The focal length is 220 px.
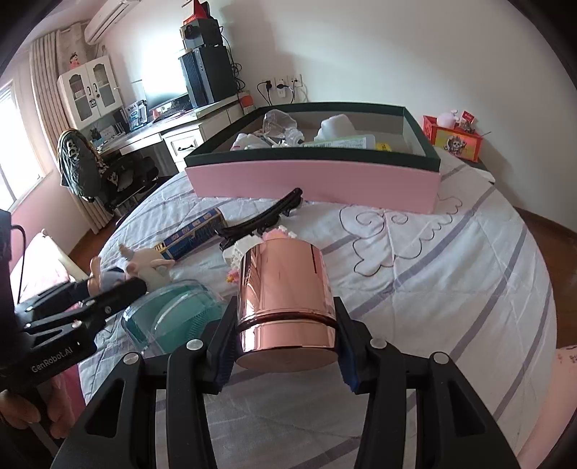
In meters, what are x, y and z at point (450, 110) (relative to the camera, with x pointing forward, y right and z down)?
(0.840, 0.978, -0.800)

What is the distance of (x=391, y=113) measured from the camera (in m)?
0.305

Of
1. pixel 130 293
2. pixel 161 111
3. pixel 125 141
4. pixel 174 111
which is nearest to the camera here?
pixel 130 293

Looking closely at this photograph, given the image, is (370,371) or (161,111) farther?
(161,111)

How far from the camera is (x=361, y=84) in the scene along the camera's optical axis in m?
0.967

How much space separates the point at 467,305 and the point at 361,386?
4.55 inches

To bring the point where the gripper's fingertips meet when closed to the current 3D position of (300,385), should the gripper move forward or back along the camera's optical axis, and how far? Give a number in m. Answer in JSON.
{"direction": "back", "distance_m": 0.022}

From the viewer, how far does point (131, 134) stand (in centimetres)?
131.8

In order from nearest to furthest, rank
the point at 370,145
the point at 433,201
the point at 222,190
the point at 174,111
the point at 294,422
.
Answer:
the point at 294,422
the point at 433,201
the point at 370,145
the point at 222,190
the point at 174,111

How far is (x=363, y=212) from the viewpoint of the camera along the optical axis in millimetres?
199

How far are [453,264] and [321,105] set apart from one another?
346 millimetres

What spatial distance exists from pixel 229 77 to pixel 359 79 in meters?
0.778

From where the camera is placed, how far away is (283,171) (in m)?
0.210

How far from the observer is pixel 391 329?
12.0 cm

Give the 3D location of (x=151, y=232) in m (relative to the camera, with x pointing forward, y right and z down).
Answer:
(0.236, -0.162, -0.017)

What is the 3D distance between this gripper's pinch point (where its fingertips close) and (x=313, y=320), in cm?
4.9

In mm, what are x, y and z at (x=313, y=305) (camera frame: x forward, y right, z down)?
(86, 12, 23)

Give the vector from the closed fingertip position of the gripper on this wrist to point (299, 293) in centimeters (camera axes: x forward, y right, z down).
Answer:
(-4.0, 0.5, -1.8)

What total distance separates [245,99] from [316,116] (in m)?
1.092

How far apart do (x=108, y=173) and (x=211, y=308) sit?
1.773 metres

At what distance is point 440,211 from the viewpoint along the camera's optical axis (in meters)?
0.181

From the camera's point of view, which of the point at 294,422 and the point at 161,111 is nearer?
the point at 294,422

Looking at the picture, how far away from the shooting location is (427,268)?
0.143 meters

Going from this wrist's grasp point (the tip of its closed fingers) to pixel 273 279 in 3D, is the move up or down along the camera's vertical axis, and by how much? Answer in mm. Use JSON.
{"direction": "up", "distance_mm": 23}

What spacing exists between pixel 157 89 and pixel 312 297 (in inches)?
74.99

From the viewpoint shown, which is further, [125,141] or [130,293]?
[125,141]

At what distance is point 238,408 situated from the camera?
0.332 feet
